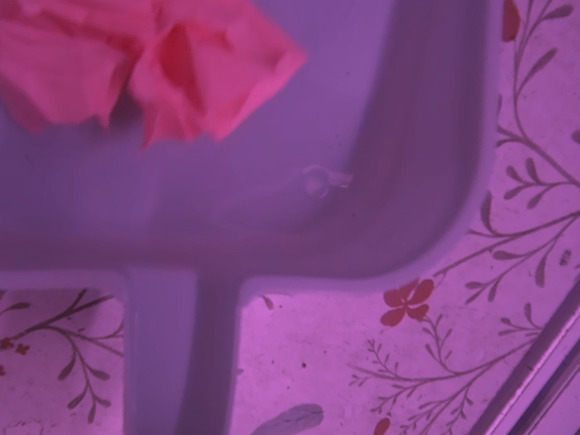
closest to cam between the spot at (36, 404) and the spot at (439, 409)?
spot at (36, 404)
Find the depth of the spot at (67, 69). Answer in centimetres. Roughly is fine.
7
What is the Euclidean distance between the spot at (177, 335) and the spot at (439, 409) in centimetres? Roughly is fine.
13
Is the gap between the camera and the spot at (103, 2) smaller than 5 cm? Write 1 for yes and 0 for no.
0
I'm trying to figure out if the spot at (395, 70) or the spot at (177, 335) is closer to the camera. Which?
spot at (177, 335)
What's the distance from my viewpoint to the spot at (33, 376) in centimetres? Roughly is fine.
11
